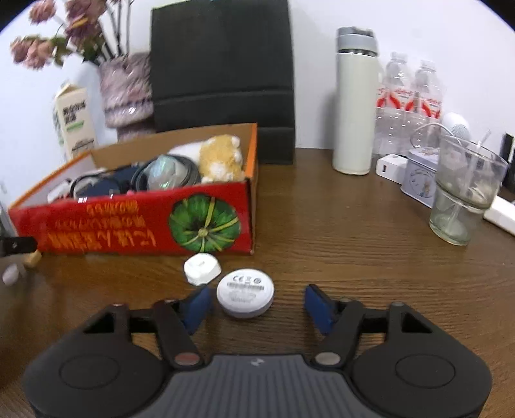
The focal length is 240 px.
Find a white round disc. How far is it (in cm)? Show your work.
Pixel: (245, 296)
Endpoints: (216, 293), (274, 293)
Size in pixels = 274 − 216 = 58 px
Actual size ≈ 4.1 cm
Distance from the camera = focal length × actual size / size in pixels = 240 × 4.1 / 58 = 17.0 cm
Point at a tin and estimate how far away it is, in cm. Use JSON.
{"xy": [418, 183], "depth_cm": 27.4}
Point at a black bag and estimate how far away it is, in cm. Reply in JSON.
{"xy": [221, 64], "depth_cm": 32.0}
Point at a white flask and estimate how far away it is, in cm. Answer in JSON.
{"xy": [354, 106], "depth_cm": 29.2}
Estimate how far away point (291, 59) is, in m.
0.290
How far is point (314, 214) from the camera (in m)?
0.262
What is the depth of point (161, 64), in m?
0.324
